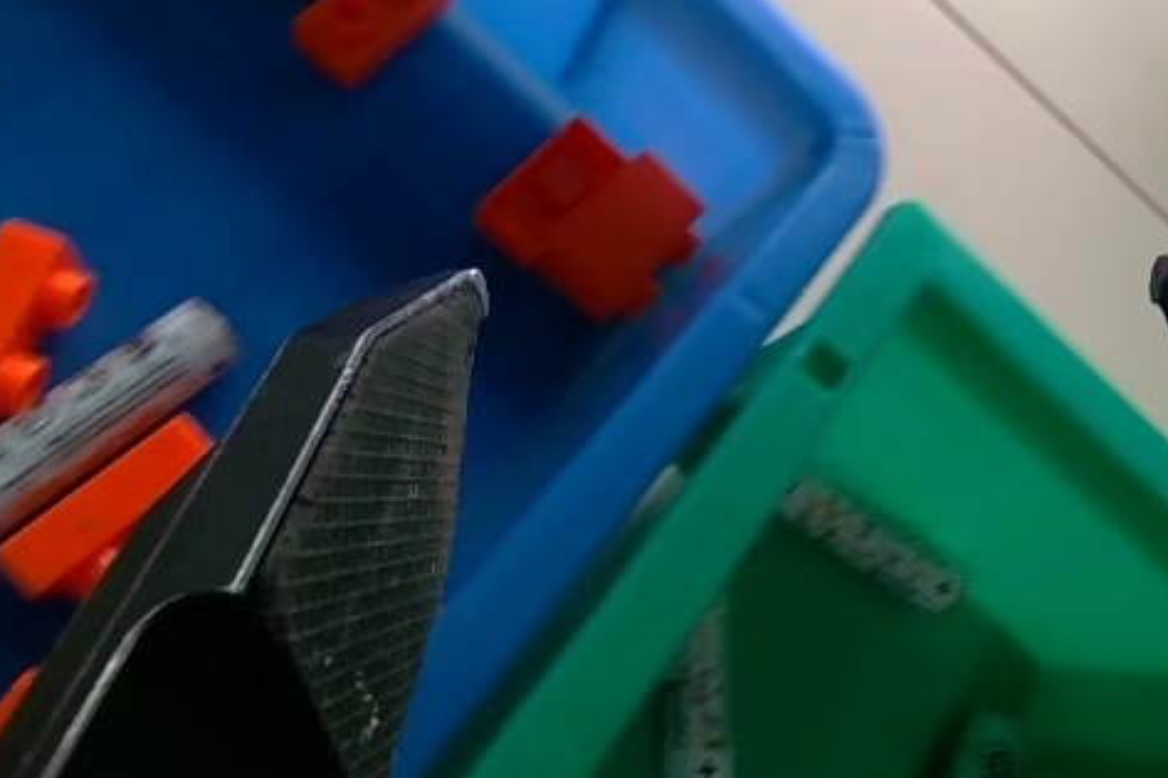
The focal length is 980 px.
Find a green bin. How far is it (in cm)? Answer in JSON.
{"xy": [1100, 492], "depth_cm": 16.5}
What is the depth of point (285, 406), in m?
0.066
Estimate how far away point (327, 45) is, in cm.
20.1
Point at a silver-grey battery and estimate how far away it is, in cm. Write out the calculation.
Location: (700, 724)
Edge pixels: (659, 703), (728, 700)
Size in the image = √((728 - 659)² + (703 - 700)²) = 69 px
Real size ≈ 1.4 cm
Distance = focal length × real size / size in the image = 980 × 1.4 / 69 = 19.9 cm
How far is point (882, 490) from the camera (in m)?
0.201
